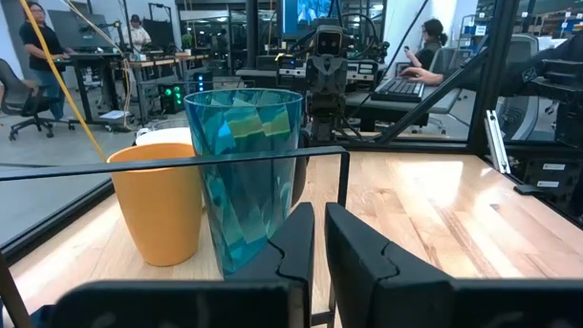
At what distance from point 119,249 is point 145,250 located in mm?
62

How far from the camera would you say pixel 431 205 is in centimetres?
50.3

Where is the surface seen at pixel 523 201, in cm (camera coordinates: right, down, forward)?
(38.9, 6.3, 51.5)

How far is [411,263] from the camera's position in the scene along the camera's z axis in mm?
64

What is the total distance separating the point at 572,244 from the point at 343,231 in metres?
0.489

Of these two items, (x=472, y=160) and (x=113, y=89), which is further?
(x=113, y=89)

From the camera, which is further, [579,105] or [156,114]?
[156,114]

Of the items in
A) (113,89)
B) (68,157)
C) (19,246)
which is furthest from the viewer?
(113,89)

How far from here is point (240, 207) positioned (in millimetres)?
228

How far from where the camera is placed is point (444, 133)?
0.877 metres

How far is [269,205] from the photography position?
234 millimetres

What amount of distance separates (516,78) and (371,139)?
39.1 cm

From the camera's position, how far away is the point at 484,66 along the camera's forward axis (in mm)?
683

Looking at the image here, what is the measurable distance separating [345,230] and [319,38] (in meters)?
0.543

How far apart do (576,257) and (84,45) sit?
5401 mm

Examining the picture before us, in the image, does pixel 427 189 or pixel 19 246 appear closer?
pixel 19 246

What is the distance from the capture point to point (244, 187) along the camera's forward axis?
220 mm

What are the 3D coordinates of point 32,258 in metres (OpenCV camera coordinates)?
(-0.312, 0.114, 0.367)

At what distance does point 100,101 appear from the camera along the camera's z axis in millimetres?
4785

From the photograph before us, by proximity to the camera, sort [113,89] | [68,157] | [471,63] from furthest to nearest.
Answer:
[113,89]
[68,157]
[471,63]

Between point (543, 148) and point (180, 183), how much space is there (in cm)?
83.6

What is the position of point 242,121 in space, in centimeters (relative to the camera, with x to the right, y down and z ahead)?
(-3.3, -2.8, 20.8)

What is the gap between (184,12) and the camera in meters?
4.767
